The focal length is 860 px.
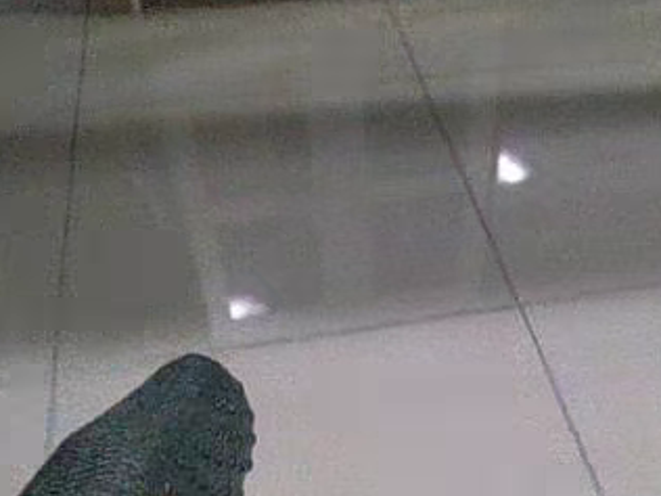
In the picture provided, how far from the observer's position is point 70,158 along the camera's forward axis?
1.20 meters

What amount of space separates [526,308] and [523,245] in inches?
4.11

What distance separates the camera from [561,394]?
2.865 feet

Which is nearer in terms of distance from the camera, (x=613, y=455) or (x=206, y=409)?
(x=206, y=409)

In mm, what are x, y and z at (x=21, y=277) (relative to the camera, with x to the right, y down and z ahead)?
(-352, 36, 1039)

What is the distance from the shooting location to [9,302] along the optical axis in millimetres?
1013

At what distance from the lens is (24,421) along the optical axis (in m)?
0.90

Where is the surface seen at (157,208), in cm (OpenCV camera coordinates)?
(-21.3, -4.8, 111.7)

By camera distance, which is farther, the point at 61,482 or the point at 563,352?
the point at 563,352

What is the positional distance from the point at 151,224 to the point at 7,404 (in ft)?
0.94

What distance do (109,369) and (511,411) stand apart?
0.43 metres

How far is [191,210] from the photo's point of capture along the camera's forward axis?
1111mm

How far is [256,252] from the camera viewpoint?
1.05m

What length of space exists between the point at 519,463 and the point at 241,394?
76.5cm

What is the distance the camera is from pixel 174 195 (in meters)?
1.13

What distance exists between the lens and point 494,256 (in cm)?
102.4

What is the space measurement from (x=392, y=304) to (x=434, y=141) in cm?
31.1

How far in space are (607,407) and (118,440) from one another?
0.85m

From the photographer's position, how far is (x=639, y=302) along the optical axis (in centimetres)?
95.7

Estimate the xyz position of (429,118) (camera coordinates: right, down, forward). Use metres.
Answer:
(0.143, -0.185, 1.233)
